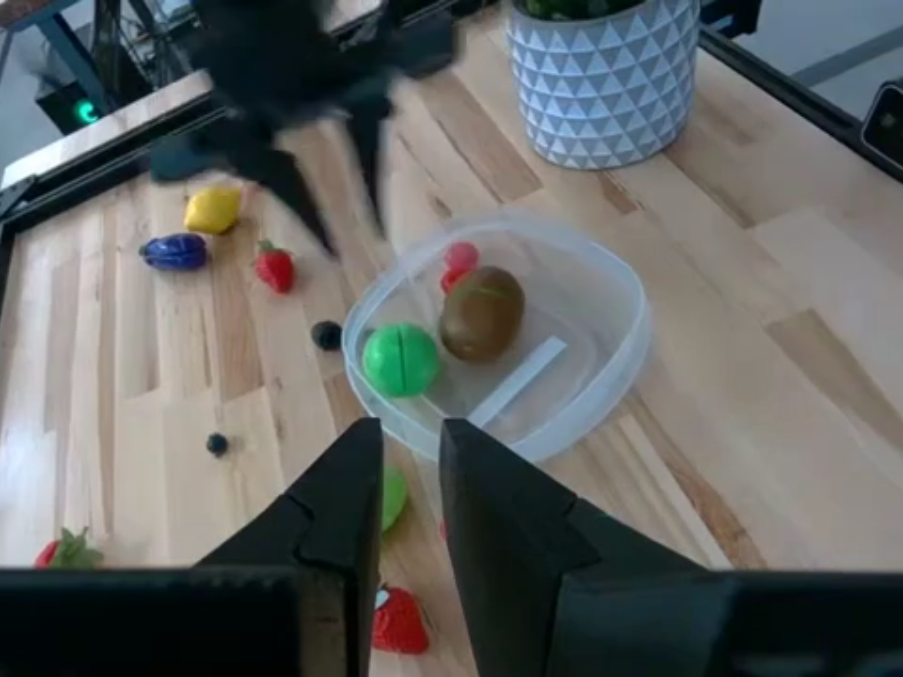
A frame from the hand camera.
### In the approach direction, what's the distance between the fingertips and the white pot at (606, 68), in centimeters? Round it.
The along-axis distance from the fingertips to the white pot at (606, 68) works out to 35 cm.

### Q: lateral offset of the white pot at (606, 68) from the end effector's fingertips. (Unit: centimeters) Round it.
Taken left-right from the claw, the white pot at (606, 68) is located 15 cm right.

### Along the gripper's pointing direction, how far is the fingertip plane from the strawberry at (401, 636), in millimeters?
The along-axis distance from the fingertips to the strawberry at (401, 636) works out to 147 mm.

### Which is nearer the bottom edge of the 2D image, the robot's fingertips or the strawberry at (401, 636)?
The strawberry at (401, 636) is nearer the bottom of the 2D image than the robot's fingertips.

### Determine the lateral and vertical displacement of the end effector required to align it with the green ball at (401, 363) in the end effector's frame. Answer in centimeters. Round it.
The alignment correction needed for the green ball at (401, 363) in the gripper frame is 1 cm right and 8 cm down.

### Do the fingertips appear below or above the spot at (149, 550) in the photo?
In the photo, the fingertips are above the spot at (149, 550).

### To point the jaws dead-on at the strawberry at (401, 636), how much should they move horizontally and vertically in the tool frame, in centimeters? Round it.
In the gripper frame, pointing the fingers straight at the strawberry at (401, 636) calls for a shift of 1 cm right and 19 cm down.

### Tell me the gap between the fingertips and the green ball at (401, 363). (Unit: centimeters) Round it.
The separation between the fingertips and the green ball at (401, 363) measures 26 cm.

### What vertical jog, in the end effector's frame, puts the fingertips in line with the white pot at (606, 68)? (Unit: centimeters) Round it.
For the arm to point straight at the white pot at (606, 68), its up/down shift in gripper coordinates is 9 cm up.

